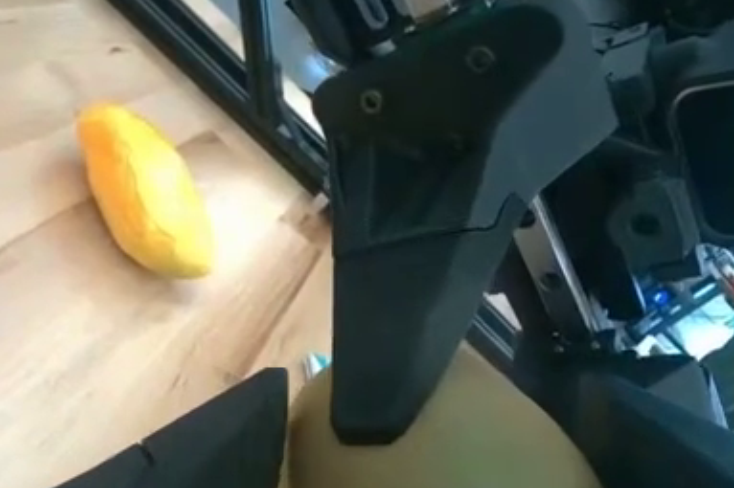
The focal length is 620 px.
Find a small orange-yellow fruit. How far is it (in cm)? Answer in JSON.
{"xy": [142, 186], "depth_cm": 34.4}
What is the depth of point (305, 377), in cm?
40.8
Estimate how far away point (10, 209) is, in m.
0.320
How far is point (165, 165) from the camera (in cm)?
36.0
